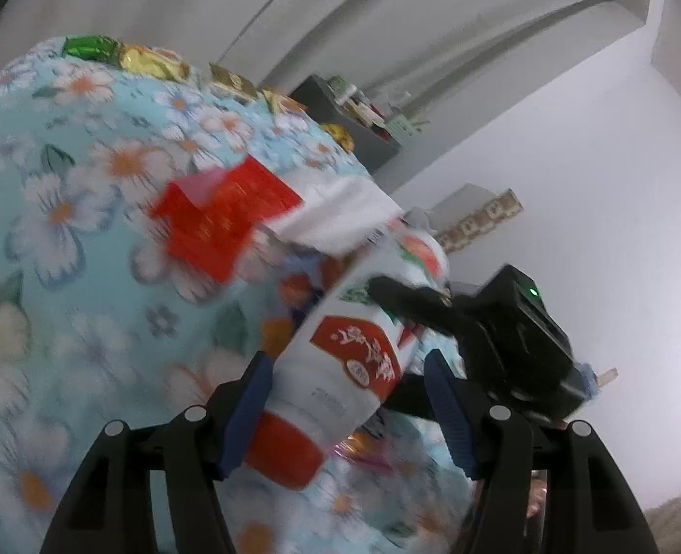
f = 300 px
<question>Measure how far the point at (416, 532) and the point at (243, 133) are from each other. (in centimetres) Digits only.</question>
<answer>38.3</answer>
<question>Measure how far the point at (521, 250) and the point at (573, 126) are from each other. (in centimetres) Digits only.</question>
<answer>100.9</answer>
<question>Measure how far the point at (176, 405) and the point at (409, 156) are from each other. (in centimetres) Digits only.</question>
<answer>166.1</answer>
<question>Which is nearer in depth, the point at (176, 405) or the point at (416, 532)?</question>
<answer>point at (176, 405)</answer>
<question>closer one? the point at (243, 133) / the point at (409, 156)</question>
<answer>point at (243, 133)</answer>
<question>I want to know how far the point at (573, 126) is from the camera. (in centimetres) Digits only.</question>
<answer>137.6</answer>
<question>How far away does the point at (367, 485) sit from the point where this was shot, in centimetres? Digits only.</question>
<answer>15.7</answer>
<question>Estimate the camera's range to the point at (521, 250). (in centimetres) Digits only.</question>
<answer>168.3</answer>
